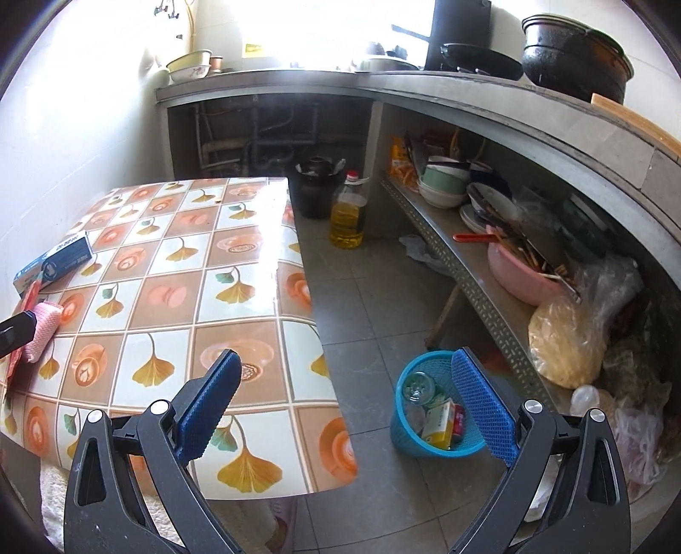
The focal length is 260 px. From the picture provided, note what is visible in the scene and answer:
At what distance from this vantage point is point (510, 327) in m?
0.44

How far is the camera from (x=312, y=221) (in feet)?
4.33

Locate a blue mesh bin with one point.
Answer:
(404, 439)

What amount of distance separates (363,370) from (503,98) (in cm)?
73.9

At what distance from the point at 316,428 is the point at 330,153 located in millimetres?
1459

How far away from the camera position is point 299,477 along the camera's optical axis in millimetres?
156

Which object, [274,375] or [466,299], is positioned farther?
[466,299]

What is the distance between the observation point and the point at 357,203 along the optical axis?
3.492ft

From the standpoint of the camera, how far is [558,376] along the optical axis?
331 mm

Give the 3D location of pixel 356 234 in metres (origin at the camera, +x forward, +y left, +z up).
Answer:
(1.153, -0.036, 0.211)

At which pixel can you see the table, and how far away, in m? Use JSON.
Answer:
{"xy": [170, 298], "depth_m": 0.266}

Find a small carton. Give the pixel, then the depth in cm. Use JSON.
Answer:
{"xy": [441, 422], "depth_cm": 49.3}

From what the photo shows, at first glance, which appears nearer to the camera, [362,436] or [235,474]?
[235,474]

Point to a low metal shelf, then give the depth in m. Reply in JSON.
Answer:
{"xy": [477, 298], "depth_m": 0.529}

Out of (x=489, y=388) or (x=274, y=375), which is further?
(x=274, y=375)

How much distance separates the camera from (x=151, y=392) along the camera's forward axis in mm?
177

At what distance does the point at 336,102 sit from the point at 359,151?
1.095 feet

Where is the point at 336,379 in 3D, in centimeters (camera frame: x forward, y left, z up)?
(71.1, 3.3, -27.8)

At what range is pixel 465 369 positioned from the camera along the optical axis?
94 millimetres

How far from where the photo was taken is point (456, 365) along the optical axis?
0.10m

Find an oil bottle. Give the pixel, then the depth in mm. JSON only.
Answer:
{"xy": [349, 217], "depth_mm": 1101}

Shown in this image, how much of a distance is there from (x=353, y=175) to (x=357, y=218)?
189 millimetres

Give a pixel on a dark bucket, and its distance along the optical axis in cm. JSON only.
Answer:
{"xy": [317, 188], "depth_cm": 119.5}
